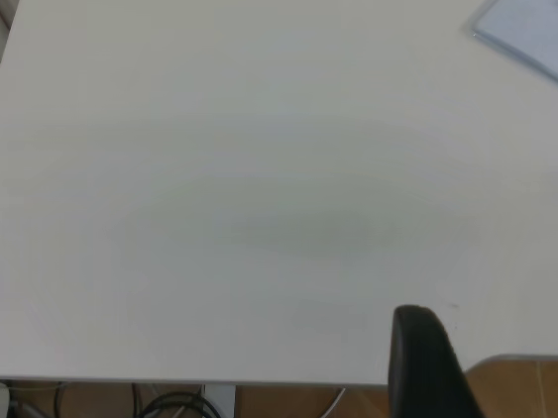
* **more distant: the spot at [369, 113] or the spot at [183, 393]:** spot at [183, 393]
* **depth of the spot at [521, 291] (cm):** 47.5
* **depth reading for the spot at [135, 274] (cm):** 49.7
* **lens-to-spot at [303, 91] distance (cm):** 56.4
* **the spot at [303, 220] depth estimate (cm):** 51.0
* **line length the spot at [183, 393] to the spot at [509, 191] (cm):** 108.6
